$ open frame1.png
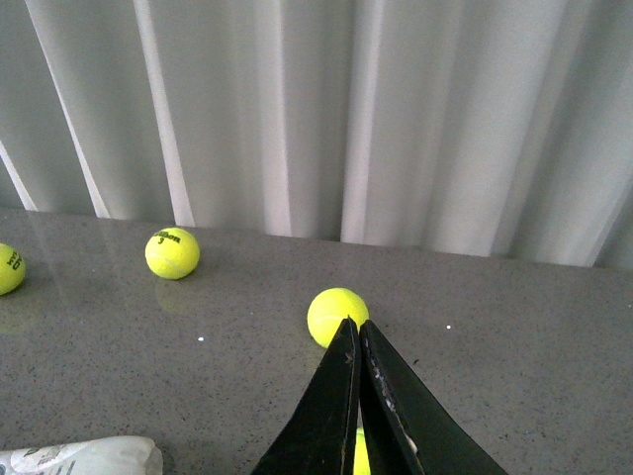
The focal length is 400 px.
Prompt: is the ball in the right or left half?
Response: Left.

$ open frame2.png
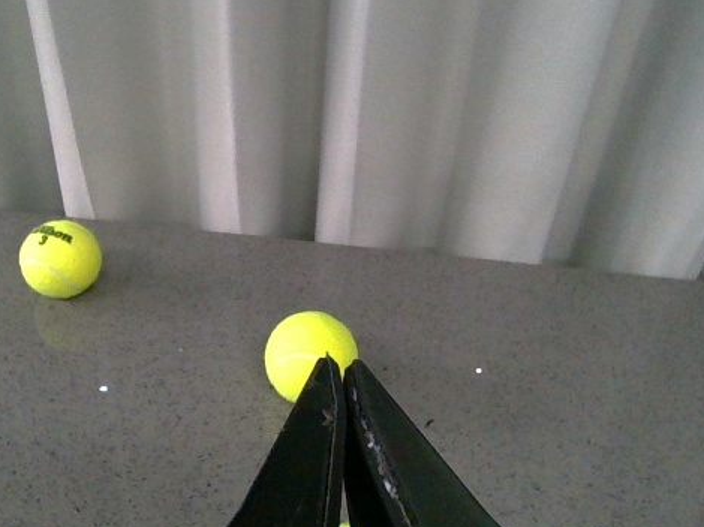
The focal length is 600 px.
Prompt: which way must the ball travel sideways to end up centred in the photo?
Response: Right.

